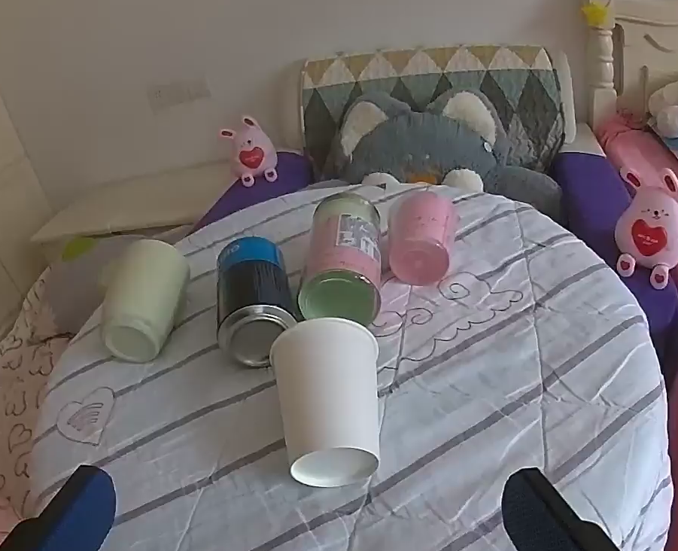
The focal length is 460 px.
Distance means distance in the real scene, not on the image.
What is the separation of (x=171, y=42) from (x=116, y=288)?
4.228ft

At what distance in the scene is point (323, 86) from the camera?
114.5cm

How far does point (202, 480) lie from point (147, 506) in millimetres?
44

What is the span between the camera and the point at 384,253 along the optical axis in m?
0.464

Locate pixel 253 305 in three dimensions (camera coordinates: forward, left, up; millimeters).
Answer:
(338, 63, -21)

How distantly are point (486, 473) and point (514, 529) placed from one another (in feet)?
0.563

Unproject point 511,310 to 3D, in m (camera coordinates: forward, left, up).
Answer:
(0.367, -0.143, -0.026)

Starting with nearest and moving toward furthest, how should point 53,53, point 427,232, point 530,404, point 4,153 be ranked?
1. point 530,404
2. point 427,232
3. point 53,53
4. point 4,153

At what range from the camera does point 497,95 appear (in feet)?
3.327

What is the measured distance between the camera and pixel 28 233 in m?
1.793

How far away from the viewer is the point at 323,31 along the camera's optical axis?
3.995 ft

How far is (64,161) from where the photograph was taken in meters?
1.752

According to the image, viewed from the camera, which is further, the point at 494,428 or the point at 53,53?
the point at 53,53

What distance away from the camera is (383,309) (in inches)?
15.57

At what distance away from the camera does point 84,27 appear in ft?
4.445

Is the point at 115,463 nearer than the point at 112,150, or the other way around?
the point at 115,463

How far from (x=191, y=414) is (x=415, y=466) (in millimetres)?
173

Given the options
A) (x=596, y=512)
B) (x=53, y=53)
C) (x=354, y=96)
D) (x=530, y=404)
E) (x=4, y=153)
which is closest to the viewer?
(x=596, y=512)

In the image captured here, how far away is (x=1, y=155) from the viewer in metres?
1.636

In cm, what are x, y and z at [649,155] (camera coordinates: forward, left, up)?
(90.4, -73.7, 31.1)

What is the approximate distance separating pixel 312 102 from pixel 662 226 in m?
0.890

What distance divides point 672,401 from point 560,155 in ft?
2.009
